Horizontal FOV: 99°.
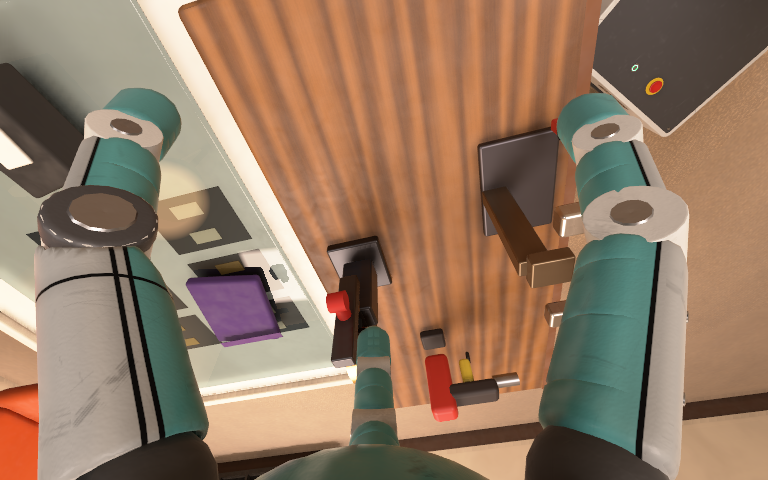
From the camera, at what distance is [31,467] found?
158.7 centimetres

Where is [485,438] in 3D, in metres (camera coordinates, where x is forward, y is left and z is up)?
(3.062, -0.950, -1.859)

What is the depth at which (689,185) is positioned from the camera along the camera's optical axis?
1.492 m

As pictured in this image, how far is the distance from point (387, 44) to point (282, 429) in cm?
340.2

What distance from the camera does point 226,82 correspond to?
1.438ft

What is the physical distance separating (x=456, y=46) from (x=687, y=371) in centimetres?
336.6

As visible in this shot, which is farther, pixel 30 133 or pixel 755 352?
pixel 755 352

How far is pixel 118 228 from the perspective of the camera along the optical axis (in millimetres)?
63

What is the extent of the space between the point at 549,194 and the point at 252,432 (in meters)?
3.447

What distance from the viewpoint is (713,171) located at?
4.757 ft

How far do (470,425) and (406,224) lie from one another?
3.139 metres

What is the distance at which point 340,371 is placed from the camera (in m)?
1.430

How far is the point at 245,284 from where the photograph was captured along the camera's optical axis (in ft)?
3.214

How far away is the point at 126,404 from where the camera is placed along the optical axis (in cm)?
4.5

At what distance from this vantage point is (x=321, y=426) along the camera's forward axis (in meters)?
2.992

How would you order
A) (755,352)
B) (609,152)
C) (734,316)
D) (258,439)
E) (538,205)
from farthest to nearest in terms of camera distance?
(258,439)
(755,352)
(734,316)
(538,205)
(609,152)

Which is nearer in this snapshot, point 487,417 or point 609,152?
point 609,152

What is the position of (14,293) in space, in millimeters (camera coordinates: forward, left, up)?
(1072, 1211, -175)

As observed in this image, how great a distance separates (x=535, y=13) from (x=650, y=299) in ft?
1.542

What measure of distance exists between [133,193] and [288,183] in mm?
481

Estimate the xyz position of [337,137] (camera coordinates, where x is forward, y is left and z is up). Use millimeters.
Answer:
(490, 70, 153)

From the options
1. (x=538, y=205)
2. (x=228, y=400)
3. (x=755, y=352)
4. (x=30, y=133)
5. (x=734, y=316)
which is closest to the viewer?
(x=538, y=205)

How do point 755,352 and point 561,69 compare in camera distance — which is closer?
point 561,69
